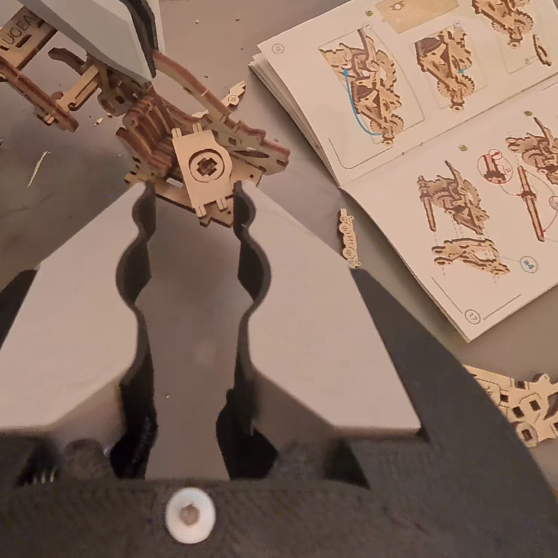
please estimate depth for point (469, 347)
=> 0.210 metres
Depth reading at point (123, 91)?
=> 0.144 metres
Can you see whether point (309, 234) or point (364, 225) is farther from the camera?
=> Point (364, 225)
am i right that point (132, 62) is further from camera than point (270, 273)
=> Yes
